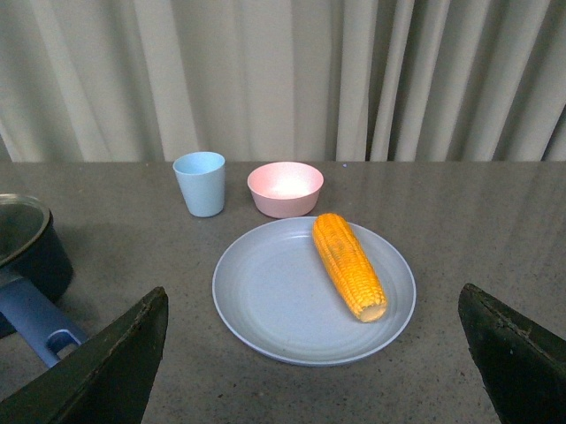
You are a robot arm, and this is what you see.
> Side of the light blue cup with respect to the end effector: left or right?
Left, I think.
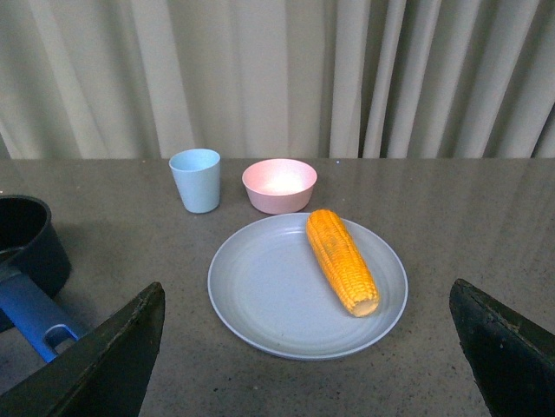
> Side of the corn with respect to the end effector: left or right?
Right, I think.
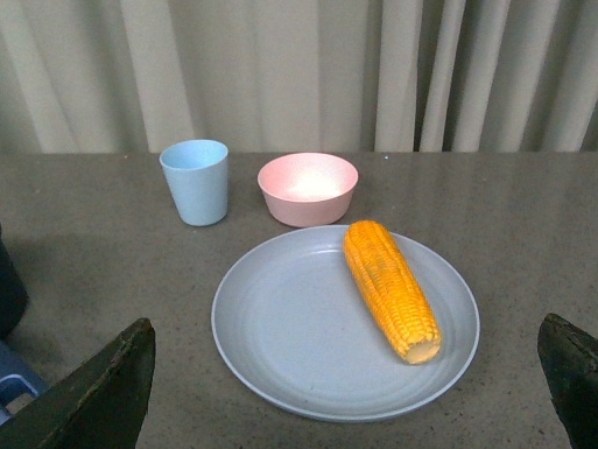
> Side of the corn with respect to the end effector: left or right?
Right, I think.
